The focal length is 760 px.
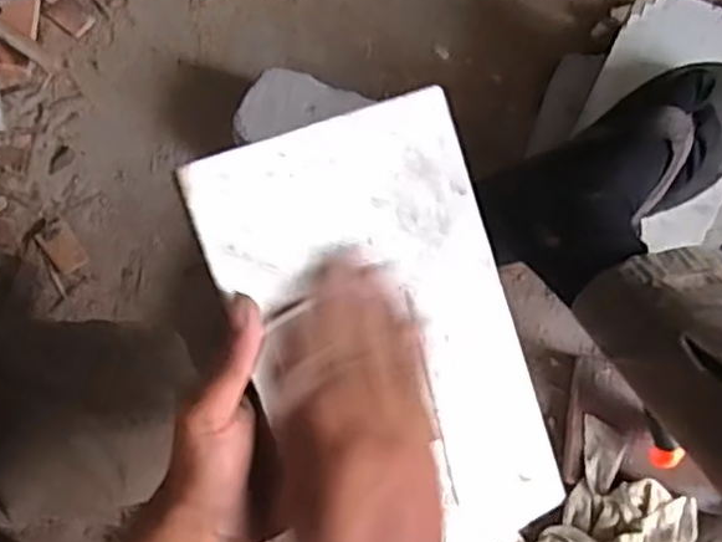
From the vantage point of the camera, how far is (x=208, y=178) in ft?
1.161

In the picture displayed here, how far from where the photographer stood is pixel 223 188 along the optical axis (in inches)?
14.05

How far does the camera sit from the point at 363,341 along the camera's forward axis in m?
0.372

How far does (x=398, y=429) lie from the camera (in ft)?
1.203

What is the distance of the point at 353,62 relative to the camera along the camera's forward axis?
80.4 centimetres

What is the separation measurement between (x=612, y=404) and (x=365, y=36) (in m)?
0.448

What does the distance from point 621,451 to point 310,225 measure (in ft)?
1.565

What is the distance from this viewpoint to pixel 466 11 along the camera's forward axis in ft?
2.679

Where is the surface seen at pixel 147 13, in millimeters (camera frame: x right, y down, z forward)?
(-230, -276, 806)

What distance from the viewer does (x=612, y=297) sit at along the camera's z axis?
1.843 ft

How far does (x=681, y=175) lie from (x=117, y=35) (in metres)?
0.578

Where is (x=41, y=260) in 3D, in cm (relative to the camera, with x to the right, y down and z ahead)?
(-32.2, -1.1, 75.3)

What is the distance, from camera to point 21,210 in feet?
2.496

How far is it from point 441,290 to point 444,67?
18.02 inches

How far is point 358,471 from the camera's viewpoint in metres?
0.341

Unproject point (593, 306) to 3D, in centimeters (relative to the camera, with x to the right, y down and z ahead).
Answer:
(17.2, 2.6, 57.5)
